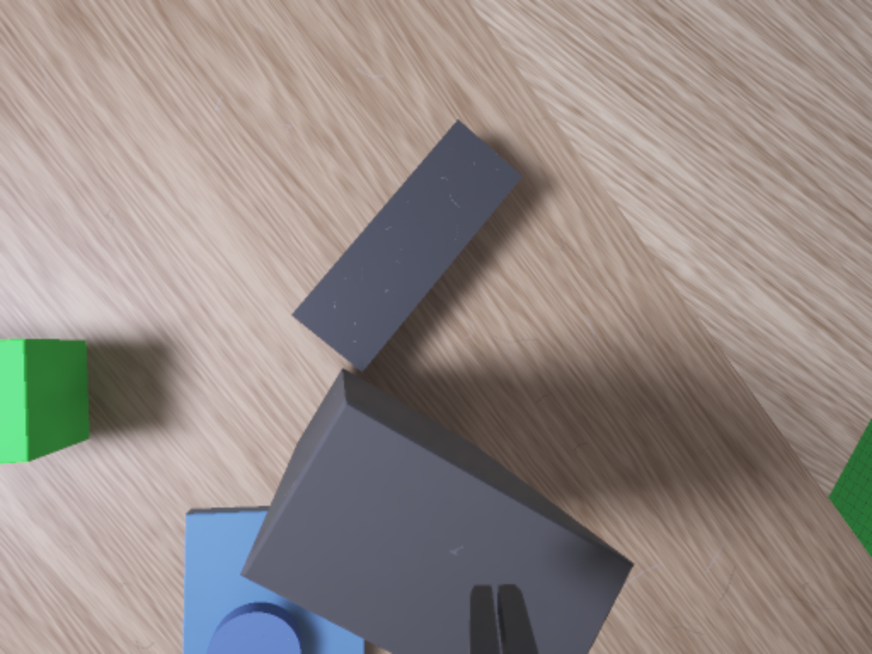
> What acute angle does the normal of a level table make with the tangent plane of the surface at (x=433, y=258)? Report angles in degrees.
90
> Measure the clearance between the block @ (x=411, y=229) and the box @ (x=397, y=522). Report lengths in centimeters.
0.3
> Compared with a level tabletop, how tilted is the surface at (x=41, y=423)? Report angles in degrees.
90
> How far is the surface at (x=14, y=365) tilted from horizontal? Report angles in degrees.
1
